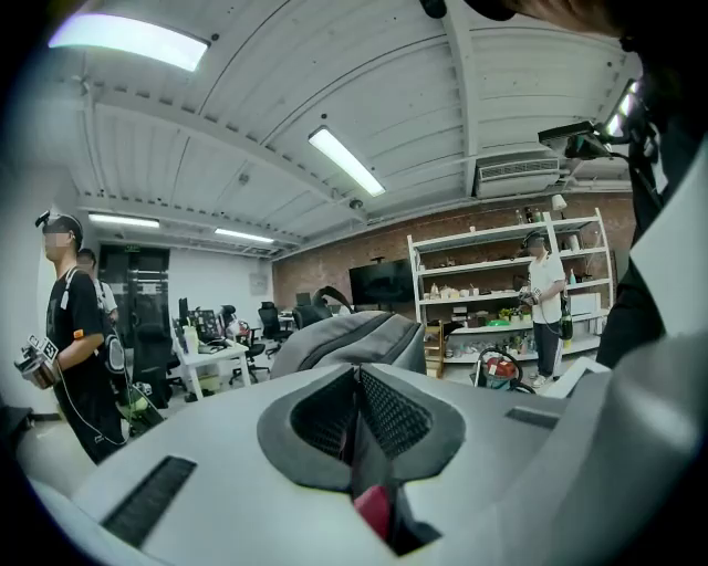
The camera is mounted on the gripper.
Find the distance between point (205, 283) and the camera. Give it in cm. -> 337.5 centimeters.
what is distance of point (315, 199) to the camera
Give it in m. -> 2.810 meters.
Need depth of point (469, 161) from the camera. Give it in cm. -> 165.2 centimeters.
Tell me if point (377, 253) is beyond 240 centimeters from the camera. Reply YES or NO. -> YES.
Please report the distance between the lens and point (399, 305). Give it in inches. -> 124.8 inches.
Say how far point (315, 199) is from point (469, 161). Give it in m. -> 2.482 meters.
